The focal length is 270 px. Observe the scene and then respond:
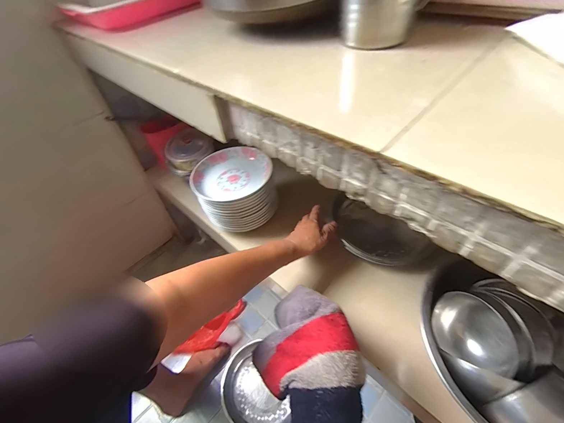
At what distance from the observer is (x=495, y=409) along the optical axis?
12.30 inches

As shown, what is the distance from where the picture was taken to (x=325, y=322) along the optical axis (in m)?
0.315

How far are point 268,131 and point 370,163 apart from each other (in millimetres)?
119

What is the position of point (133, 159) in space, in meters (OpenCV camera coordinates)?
(-0.480, -0.166, 0.860)

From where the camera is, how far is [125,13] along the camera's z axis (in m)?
0.515

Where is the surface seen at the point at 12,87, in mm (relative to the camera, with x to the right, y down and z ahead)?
(-733, -336, 723)

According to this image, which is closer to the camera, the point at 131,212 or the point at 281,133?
the point at 281,133

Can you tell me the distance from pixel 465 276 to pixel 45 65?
1.000 metres

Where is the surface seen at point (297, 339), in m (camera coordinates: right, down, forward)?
(0.020, 0.159, 0.330)

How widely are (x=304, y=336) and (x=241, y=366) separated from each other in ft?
1.847

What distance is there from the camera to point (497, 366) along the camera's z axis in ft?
1.189

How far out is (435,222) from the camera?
7.98 inches

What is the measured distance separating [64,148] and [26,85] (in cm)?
17.9

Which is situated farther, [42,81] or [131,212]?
[131,212]

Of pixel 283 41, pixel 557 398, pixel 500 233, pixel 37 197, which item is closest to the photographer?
pixel 500 233

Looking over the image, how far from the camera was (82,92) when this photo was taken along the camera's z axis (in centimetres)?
82.7

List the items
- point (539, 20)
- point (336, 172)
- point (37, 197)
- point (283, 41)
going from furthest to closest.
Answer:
point (37, 197) → point (283, 41) → point (539, 20) → point (336, 172)

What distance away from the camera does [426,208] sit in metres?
0.199

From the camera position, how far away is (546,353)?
323mm

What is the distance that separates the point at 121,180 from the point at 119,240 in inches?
11.26

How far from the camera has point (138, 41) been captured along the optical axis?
494 mm

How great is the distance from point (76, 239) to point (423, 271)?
116.6 cm

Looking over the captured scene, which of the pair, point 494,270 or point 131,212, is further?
point 131,212
